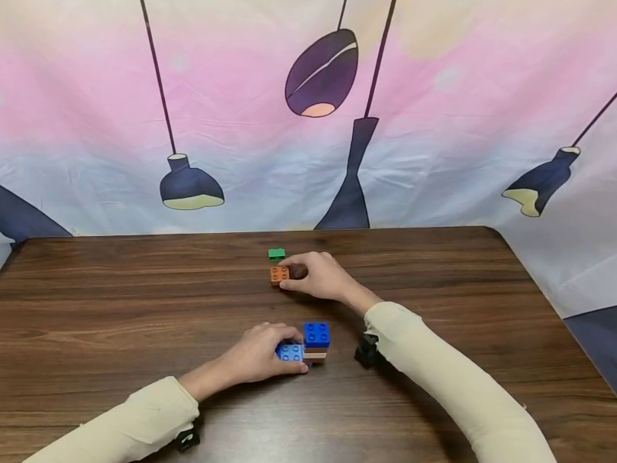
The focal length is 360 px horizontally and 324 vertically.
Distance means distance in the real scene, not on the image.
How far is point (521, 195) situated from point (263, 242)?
48.1cm

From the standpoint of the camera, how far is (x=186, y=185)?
0.60 m

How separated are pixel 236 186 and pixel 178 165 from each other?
0.11 meters

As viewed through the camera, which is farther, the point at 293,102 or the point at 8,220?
the point at 8,220

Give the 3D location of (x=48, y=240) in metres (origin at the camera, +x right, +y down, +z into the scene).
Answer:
(-0.542, 0.020, 0.687)

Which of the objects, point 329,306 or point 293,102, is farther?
point 329,306

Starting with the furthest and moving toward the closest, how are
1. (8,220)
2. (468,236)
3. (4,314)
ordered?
1. (468,236)
2. (8,220)
3. (4,314)

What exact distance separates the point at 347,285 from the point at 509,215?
38.2 centimetres

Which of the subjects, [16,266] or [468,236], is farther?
[468,236]

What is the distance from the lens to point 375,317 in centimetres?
50.2

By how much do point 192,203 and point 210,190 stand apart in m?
0.05

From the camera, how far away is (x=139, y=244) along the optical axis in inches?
27.65

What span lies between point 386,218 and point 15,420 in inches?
28.14

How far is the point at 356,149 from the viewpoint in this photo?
61.0 centimetres

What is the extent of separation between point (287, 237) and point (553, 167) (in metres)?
0.46

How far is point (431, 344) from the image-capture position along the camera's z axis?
465 mm

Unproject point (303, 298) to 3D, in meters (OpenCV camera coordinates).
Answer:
(-0.008, 0.132, 0.632)

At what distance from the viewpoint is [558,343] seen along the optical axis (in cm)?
60.7

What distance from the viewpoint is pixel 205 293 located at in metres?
0.62

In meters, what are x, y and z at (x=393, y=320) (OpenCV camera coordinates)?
(0.111, 0.130, 0.488)

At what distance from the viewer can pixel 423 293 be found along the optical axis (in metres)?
0.67

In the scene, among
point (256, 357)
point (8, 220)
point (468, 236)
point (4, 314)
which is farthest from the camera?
point (468, 236)

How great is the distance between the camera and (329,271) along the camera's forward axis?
57.1cm
